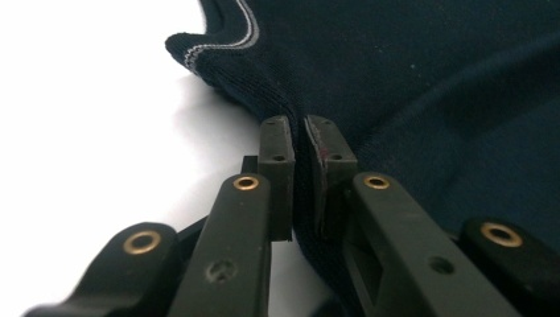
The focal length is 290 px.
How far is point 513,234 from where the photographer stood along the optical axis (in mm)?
64

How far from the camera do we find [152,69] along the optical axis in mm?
185

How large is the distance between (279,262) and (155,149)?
89 millimetres

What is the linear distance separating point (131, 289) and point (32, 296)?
106 millimetres

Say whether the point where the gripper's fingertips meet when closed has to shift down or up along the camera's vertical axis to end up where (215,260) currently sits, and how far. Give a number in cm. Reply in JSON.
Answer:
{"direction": "down", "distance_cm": 2.4}

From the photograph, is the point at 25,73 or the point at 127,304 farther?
the point at 25,73

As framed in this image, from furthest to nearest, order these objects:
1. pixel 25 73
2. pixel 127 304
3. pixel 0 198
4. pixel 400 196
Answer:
pixel 25 73 → pixel 0 198 → pixel 400 196 → pixel 127 304

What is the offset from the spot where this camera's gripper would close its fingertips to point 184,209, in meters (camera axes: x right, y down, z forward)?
(-0.052, 0.029, 0.032)

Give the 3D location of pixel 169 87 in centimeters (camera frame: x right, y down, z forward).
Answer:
(-6.9, -4.4, 17.9)

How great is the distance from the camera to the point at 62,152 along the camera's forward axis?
150 mm

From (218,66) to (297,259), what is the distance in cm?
10.0

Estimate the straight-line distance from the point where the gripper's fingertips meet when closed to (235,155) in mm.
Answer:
60

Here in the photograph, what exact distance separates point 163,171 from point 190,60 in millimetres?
58

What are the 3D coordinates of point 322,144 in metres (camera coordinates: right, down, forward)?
(0.014, -0.005, 0.096)

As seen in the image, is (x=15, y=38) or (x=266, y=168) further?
(x=15, y=38)

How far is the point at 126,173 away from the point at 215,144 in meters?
0.048

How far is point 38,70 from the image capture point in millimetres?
174

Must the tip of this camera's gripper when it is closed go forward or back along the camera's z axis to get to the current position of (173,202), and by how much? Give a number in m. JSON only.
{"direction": "forward", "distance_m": 0.034}

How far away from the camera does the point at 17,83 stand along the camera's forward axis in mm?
167

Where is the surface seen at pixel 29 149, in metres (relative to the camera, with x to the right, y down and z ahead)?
(-0.130, -0.005, 0.148)

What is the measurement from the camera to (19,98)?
0.162m

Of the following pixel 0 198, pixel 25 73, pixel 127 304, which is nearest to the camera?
pixel 127 304

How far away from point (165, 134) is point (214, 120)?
28 mm

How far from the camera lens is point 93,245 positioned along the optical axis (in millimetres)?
130

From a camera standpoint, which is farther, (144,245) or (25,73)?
(25,73)

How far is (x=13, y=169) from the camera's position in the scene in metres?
0.142

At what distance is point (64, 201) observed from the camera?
0.137 metres
